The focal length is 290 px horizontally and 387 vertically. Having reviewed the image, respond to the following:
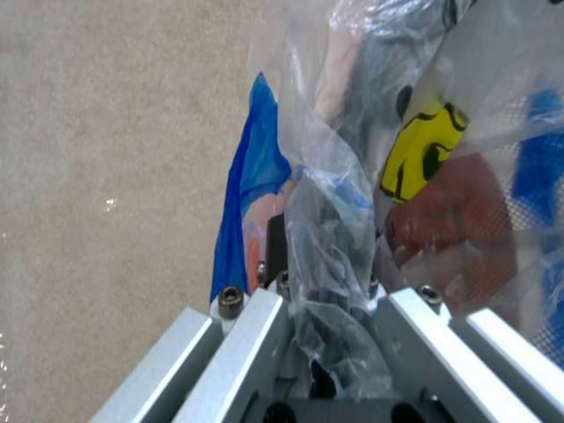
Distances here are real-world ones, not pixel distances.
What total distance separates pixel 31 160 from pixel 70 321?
22.6cm

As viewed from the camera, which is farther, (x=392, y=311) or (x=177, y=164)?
(x=177, y=164)

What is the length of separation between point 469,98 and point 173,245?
45.4 centimetres

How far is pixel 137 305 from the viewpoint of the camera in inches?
17.59

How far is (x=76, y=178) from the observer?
488 mm

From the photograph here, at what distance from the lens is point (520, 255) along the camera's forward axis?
0.190m

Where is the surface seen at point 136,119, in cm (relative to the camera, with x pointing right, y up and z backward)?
(-28.2, 13.3, -55.3)

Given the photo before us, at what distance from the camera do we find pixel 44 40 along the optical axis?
0.560m

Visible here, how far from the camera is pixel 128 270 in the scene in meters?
0.459

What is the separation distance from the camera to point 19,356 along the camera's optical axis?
394 millimetres

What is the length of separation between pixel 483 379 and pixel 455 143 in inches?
4.27

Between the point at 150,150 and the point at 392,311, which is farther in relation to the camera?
the point at 150,150

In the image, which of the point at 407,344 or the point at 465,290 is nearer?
the point at 407,344

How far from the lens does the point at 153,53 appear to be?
61.7 cm

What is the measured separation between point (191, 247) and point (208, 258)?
1.28 inches

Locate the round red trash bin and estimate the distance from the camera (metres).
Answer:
(452,229), 0.203 metres

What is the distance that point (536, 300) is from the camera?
0.183 metres

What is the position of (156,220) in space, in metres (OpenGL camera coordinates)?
(-0.216, -0.011, -0.496)
